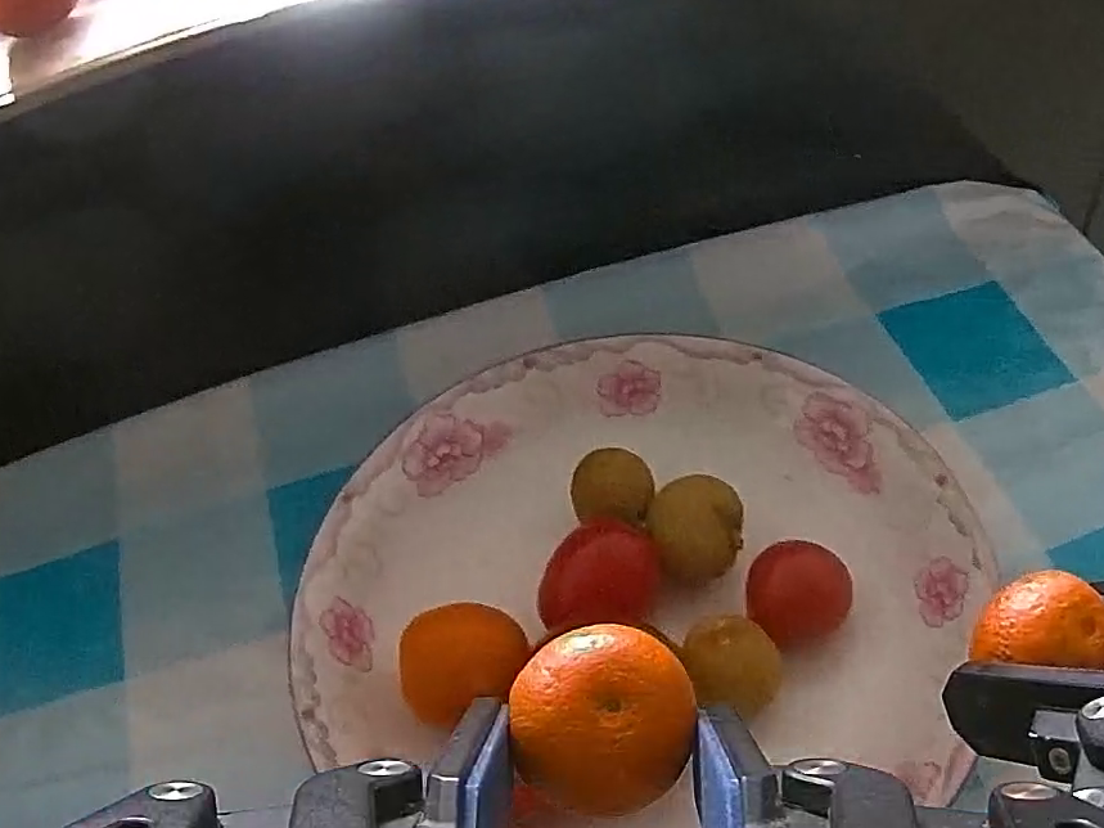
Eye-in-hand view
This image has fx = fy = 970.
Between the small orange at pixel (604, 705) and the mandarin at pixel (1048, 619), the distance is 0.086 m.
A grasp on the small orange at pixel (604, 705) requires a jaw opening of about 0.029 m.
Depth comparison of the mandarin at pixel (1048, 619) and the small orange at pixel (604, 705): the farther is the mandarin.
